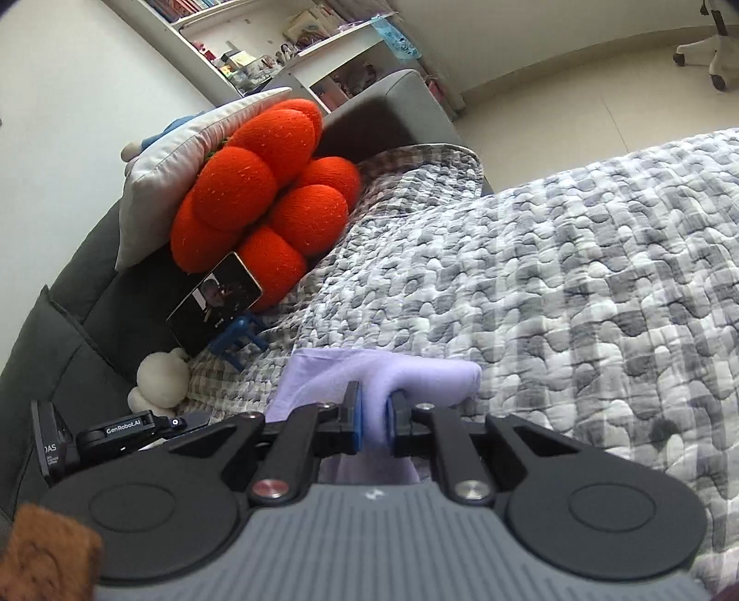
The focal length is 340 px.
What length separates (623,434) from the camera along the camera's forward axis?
0.128m

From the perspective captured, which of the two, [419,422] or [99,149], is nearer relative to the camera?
[419,422]

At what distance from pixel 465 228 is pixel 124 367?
2.468 feet

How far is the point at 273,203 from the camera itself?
1.740ft

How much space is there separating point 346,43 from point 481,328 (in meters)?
1.405

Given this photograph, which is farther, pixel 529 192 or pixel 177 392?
pixel 177 392

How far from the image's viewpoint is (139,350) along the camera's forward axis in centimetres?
64.4

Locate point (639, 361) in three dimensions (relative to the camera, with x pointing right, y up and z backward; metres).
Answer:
(0.145, -0.030, -0.142)

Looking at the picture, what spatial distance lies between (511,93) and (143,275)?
6.170 ft

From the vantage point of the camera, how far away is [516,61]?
140.4cm

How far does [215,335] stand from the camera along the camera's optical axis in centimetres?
45.5

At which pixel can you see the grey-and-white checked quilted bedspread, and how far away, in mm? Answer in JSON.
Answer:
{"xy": [577, 287], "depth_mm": 198}

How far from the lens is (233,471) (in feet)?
0.212

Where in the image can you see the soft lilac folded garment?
(415, 377)

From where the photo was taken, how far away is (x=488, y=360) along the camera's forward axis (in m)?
0.215

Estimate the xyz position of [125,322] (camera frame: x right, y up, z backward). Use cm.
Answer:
(-56.0, -3.6, -63.8)

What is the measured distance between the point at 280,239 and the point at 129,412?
20.25 inches

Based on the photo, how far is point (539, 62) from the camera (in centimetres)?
134.3

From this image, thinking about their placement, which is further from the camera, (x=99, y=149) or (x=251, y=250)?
(x=99, y=149)
